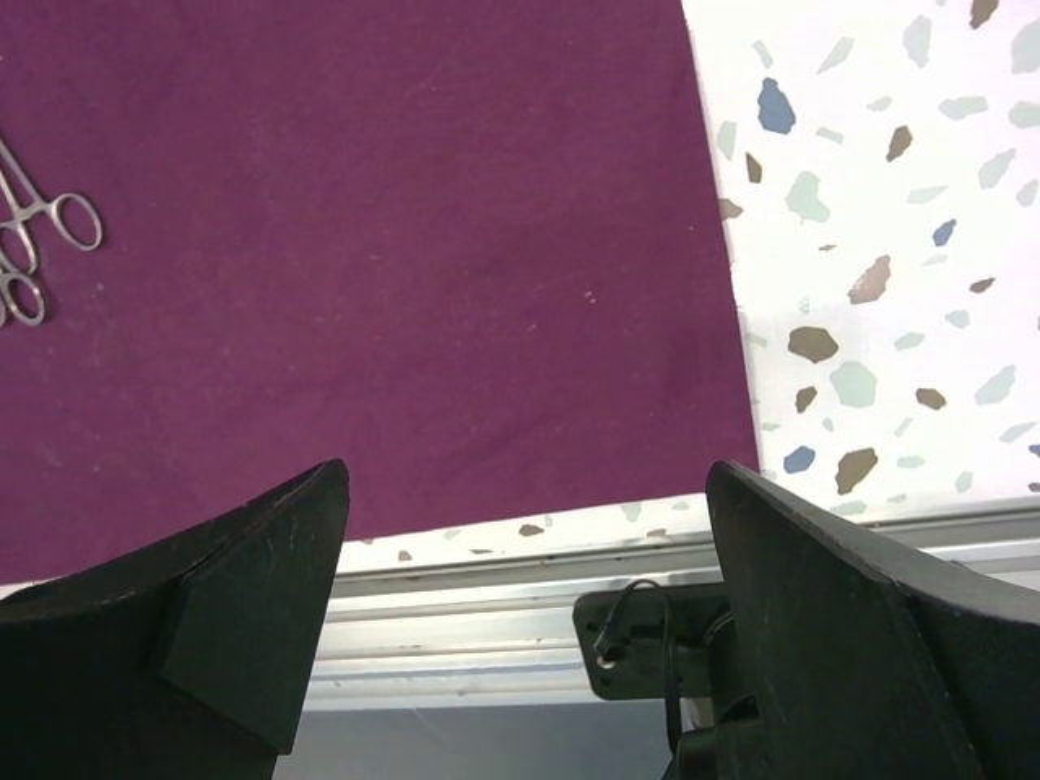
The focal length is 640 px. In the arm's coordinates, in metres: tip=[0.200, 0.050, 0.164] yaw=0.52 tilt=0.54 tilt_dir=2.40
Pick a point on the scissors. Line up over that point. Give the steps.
Scissors: pixel (20, 285)
Going straight down, the gripper lands at: (592, 320)
Error right in the image ≈ -0.305 m
Error up in the image ≈ 0.009 m
Image right, in the arm's axes = (cos(yaw), sin(yaw)) = (cos(0.52), sin(0.52)) = (0.868, 0.497)
Image up, in the arm's axes = (-sin(yaw), cos(yaw)) = (-0.497, 0.868)
Move = error right × image right + error up × image up = -0.305 × (0.868, 0.497) + 0.009 × (-0.497, 0.868) = (-0.269, -0.144) m
Goal = tip + move = (0.200, 0.050) + (-0.269, -0.144) = (-0.069, -0.094) m
Distance to move = √((-0.269)² + (-0.144)²) = 0.305 m
Lined up before moving (within 0.02 m)? 0.305 ≥ 0.02, so no
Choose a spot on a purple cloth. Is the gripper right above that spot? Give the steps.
Purple cloth: pixel (413, 247)
Going straight down, the gripper lands at: (592, 320)
Error right in the image ≈ -0.082 m
Error up in the image ≈ 0.031 m
Image right, in the arm's axes = (cos(yaw), sin(yaw)) = (cos(0.52), sin(0.52)) = (0.868, 0.497)
Image up, in the arm's axes = (-sin(yaw), cos(yaw)) = (-0.497, 0.868)
Move = error right × image right + error up × image up = -0.082 × (0.868, 0.497) + 0.031 × (-0.497, 0.868) = (-0.087, -0.014) m
Goal = tip + move = (0.200, 0.050) + (-0.087, -0.014) = (0.113, 0.036) m
Distance to move = √((-0.087)² + (-0.014)²) = 0.088 m
Lined up (within 0.02 m)? 0.088 ≥ 0.02, so no
